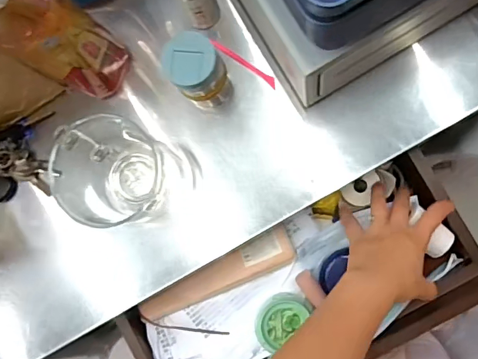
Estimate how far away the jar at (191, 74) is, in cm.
43.3
